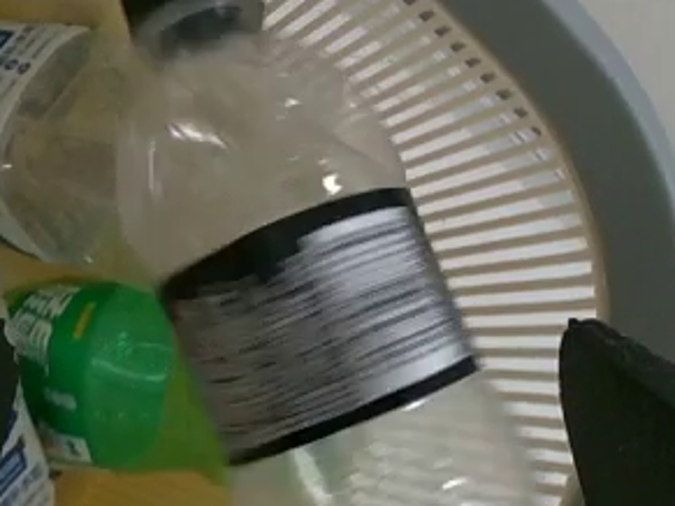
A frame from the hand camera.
[INFO] which farther point column 646, row 474 vs the green bottle at pixel column 119, row 379: green bottle at pixel column 119, row 379
[INFO] distance from camera to point column 47, row 70 (inches): 10
[INFO] point column 634, row 26 depth from viewpoint (inches): 20
[INFO] point column 557, row 221 depth from viewpoint (inches): 9
[INFO] distance from point column 175, row 395 to point column 47, row 70 (inches): 4
[INFO] point column 175, row 395 depth (inches): 11
[INFO] depth order point column 615, row 35 vs point column 620, row 411 - farther: point column 615, row 35
